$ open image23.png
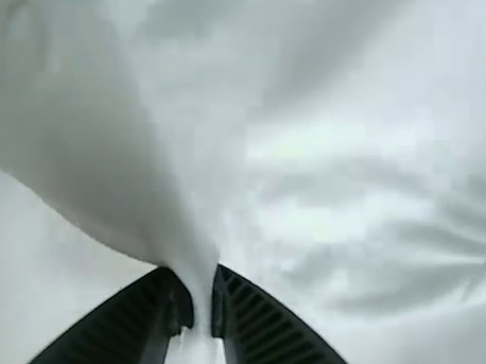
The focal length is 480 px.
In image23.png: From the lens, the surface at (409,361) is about seven inches away.
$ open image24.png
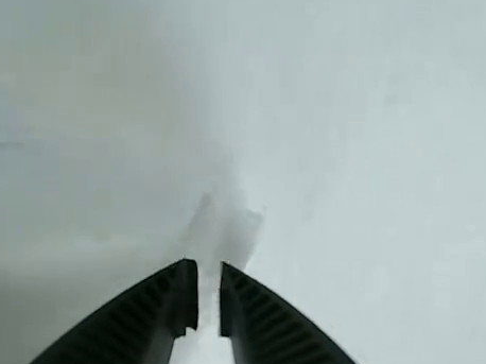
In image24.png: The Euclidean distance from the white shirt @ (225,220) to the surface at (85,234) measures two inches.
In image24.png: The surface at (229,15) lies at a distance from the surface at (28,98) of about three inches.
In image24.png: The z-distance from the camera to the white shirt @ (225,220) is six inches.
